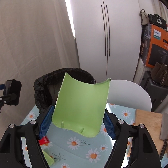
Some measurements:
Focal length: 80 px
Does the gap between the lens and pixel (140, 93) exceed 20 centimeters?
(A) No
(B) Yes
(B) Yes
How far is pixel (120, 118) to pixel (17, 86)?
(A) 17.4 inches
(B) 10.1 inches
(A) 17.4 inches
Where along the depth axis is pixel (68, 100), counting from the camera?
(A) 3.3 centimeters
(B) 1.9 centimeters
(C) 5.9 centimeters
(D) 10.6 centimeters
(D) 10.6 centimeters
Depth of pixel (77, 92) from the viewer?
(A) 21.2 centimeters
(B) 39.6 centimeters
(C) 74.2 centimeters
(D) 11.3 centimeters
(D) 11.3 centimeters
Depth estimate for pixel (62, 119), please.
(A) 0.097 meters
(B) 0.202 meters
(A) 0.097 meters
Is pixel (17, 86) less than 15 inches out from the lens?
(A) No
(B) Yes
(B) Yes
